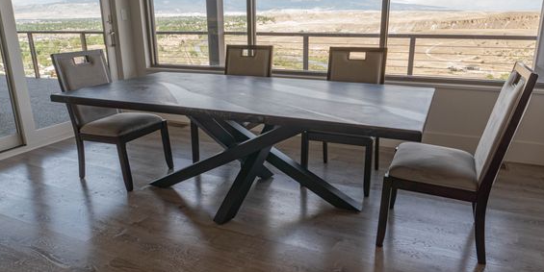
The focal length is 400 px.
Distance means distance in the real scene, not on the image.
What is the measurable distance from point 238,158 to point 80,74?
1.33m

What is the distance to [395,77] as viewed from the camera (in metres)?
3.50

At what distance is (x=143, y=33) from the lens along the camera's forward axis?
445cm

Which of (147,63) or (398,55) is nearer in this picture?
(398,55)

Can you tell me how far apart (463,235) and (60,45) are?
392 cm

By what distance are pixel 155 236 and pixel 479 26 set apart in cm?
296

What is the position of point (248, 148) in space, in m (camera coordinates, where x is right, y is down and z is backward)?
(-0.13, 0.07, -2.29)

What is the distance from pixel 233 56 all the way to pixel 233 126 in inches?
39.3

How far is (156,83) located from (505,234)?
234cm

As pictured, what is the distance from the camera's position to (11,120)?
3457 mm

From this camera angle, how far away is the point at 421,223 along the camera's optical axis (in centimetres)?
225

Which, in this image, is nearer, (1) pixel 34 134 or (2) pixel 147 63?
(1) pixel 34 134

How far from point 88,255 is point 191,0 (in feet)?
10.2

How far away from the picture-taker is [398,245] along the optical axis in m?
2.04

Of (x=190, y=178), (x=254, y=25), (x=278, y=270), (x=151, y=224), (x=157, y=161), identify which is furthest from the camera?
(x=254, y=25)

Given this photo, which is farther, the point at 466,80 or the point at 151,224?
the point at 466,80

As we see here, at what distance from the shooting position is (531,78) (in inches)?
62.5

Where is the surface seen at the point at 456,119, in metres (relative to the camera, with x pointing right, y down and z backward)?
(1.55, -0.14, -3.32)

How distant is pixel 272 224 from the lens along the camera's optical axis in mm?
2262

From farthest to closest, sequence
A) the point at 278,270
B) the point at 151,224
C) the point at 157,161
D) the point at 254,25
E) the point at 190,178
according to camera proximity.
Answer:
the point at 254,25 → the point at 157,161 → the point at 190,178 → the point at 151,224 → the point at 278,270

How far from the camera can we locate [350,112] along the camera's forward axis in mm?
1861

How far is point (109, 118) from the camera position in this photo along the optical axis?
2.83 meters

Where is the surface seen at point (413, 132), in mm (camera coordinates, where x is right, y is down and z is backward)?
(563, -15, -1574)
